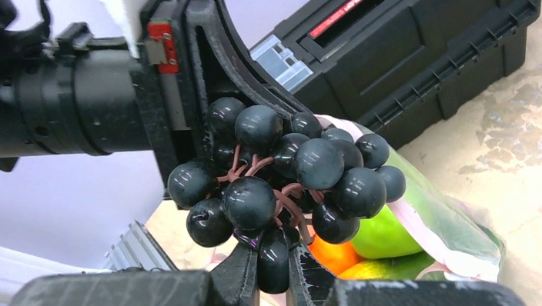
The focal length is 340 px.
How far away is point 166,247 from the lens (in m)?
0.678

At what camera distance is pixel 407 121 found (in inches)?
17.86

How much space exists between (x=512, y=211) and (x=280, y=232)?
1.244 feet

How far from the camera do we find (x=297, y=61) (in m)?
0.416

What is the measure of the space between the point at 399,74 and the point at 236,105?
1.018 feet

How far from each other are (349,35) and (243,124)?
0.298 metres

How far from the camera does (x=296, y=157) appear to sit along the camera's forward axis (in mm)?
127

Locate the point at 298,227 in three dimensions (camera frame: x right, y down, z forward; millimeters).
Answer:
(11, 29, 132)

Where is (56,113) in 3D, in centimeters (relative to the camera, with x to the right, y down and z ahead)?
(-9.7, -1.8, 15.2)

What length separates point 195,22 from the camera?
133mm

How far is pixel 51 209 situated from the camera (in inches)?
25.93

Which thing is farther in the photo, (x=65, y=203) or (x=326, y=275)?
(x=65, y=203)

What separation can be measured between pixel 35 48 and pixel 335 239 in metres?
0.158

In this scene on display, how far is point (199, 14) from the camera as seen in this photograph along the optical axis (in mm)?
132

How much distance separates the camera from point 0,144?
0.159 metres

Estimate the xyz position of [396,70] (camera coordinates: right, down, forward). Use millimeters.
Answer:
(150, -98, 394)

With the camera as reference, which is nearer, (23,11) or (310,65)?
(310,65)

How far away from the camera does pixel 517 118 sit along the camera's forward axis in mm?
434

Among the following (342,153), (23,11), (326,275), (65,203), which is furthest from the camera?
(65,203)

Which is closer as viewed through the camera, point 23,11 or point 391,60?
point 391,60

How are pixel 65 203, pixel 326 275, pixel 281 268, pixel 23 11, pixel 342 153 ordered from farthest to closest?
pixel 65 203, pixel 23 11, pixel 342 153, pixel 281 268, pixel 326 275

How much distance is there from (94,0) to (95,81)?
564mm

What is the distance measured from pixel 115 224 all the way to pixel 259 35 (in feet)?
1.827
